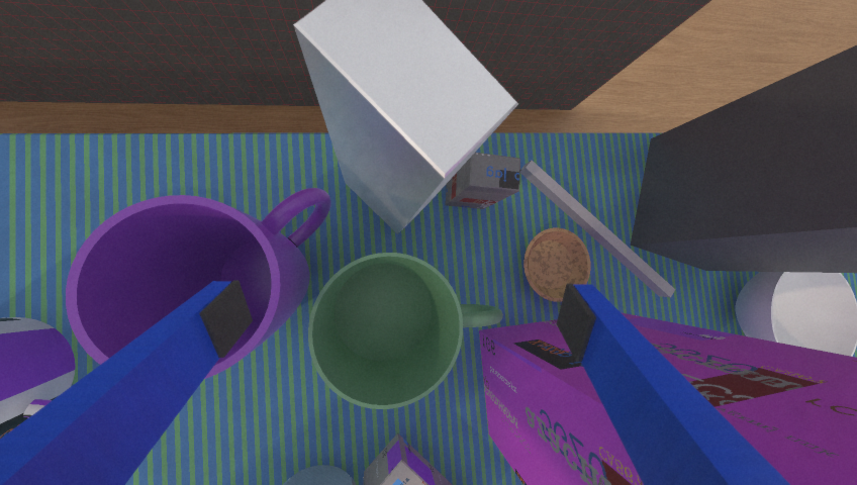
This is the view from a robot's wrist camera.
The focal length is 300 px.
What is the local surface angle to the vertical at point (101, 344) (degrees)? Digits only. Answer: 2
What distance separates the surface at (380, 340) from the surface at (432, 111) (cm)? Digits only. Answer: 20.3
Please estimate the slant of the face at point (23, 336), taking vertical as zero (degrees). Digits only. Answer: 5
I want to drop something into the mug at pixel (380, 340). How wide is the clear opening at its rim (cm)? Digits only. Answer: 8.8
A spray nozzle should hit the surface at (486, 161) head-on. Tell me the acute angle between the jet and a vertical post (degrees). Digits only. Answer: 0
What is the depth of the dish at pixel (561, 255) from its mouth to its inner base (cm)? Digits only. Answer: 1.2
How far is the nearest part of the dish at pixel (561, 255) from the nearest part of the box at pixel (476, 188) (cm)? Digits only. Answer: 4.9
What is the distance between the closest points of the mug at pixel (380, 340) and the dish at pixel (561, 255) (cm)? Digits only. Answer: 5.0
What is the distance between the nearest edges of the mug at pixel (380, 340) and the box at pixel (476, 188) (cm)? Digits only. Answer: 6.0
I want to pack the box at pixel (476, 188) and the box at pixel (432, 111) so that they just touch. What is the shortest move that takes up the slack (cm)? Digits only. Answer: 1.7
